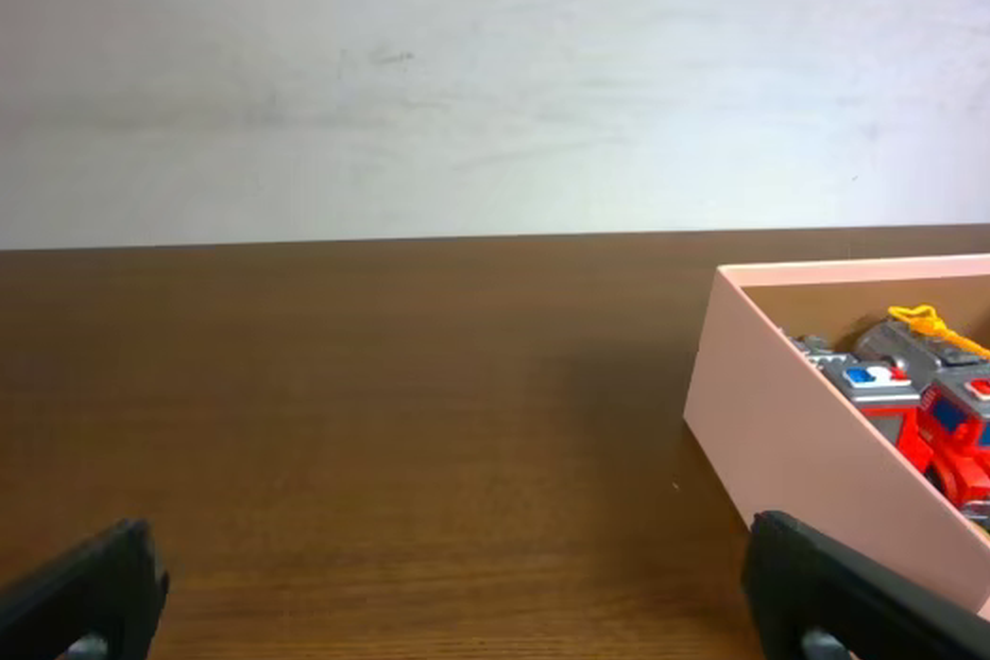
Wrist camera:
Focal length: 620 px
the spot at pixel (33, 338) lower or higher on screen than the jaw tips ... Higher.
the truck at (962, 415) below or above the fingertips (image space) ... Above.
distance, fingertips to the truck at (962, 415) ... 29.2 centimetres.
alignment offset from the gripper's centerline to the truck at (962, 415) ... Right 22.9 centimetres and down 8.4 centimetres.
